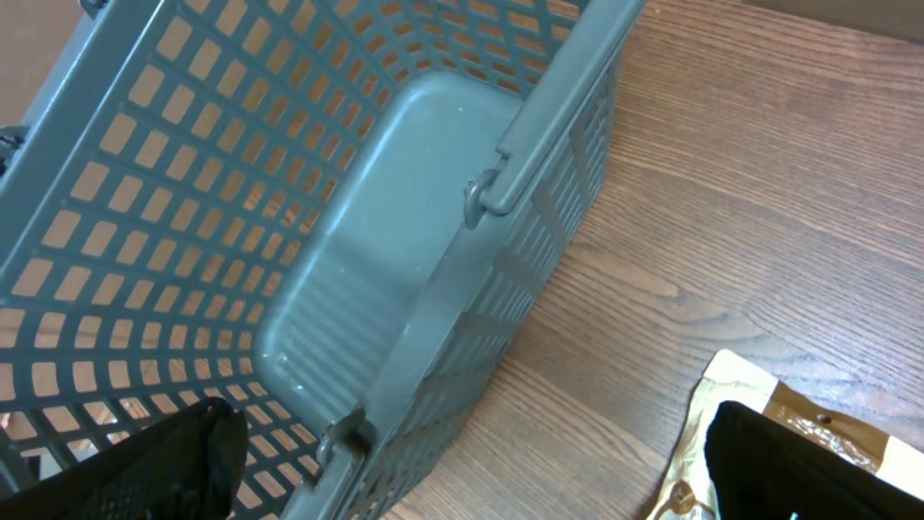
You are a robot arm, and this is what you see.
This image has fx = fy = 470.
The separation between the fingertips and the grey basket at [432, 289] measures 68 mm.
